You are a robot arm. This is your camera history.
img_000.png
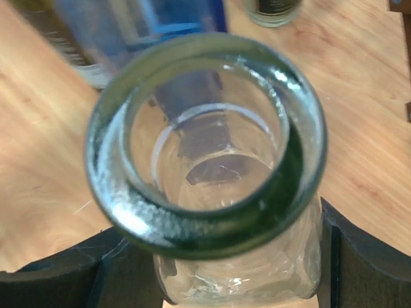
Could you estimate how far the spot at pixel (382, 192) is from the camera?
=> The picture puts the spot at pixel (382, 192) at a depth of 35.7 centimetres.
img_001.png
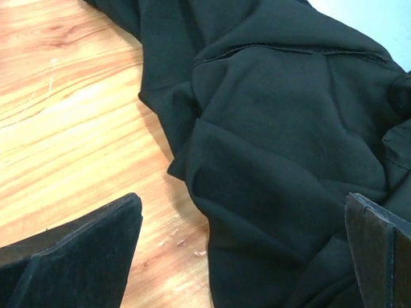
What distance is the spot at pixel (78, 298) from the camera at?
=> The z-distance from the camera to the spot at pixel (78, 298) is 10.2 centimetres.
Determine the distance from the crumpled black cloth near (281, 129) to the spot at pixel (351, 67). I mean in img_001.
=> Between the crumpled black cloth near (281, 129) and the spot at pixel (351, 67), the distance is 7.0 centimetres.
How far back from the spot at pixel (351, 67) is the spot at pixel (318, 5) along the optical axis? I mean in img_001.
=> The depth of the spot at pixel (318, 5) exceeds that of the spot at pixel (351, 67) by 13.0 centimetres.
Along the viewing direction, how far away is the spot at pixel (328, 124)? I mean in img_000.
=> The estimated depth of the spot at pixel (328, 124) from the camera is 39.1 centimetres.
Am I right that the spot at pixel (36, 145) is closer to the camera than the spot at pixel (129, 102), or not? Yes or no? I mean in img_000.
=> no
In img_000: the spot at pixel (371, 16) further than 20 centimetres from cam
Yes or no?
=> yes
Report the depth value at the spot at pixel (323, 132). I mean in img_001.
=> Measured from the camera, the spot at pixel (323, 132) is 19.8 centimetres away.
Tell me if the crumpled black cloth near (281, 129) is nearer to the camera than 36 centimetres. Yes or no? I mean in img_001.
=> yes
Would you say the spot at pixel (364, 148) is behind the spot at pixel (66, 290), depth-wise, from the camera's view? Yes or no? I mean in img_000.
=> yes
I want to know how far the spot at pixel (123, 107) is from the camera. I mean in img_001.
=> The distance between the lens and the spot at pixel (123, 107) is 24.2 centimetres.
